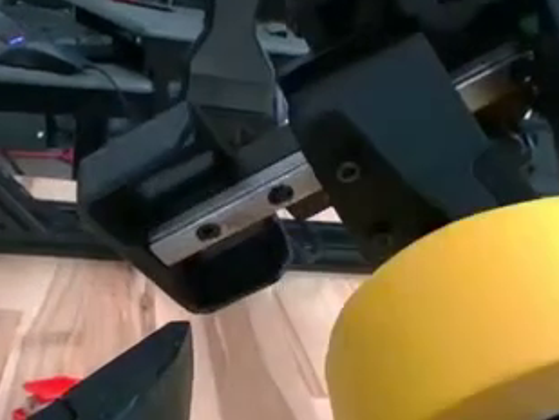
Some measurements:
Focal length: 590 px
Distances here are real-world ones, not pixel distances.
[INFO] distance between pixel (51, 413) and pixel (73, 267): 415 millimeters
[INFO] distance camera to pixel (47, 234): 473 millimeters
[INFO] nearest pick (pixel (73, 267), pixel (51, 413)): pixel (51, 413)
[INFO] depth of pixel (132, 71): 1044 millimeters
[INFO] pixel (304, 381) range from camera: 368 millimeters
